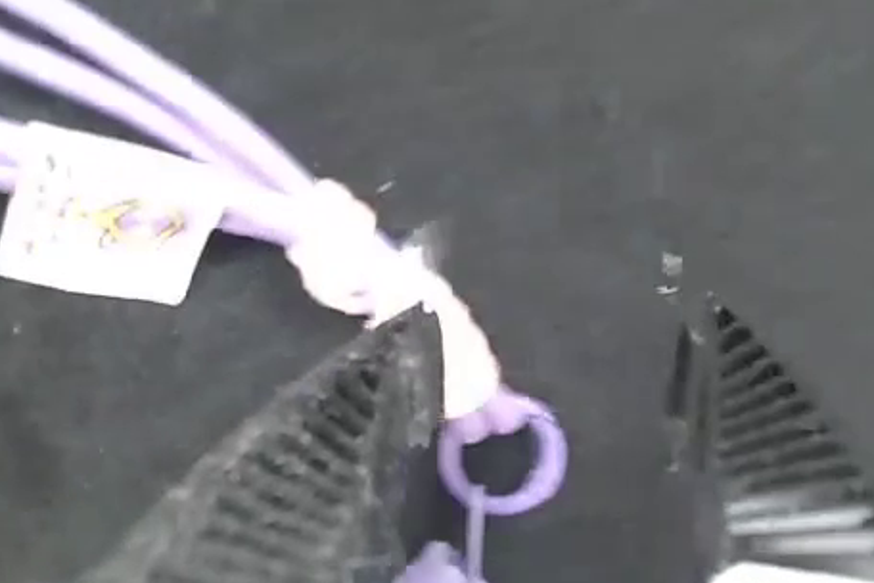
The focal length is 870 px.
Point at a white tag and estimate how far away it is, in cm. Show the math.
Location: (110, 217)
Edge pixels: (93, 295), (130, 144)
Size in pixels = √((130 - 93)² + (295 - 144)²) = 155 px
Actual size ≈ 2.7 cm
Depth = focal length × actual size / size in pixels = 870 × 2.7 / 155 = 15.2 cm
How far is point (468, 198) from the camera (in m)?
0.167
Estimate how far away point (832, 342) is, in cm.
19.2
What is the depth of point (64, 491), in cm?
15.1
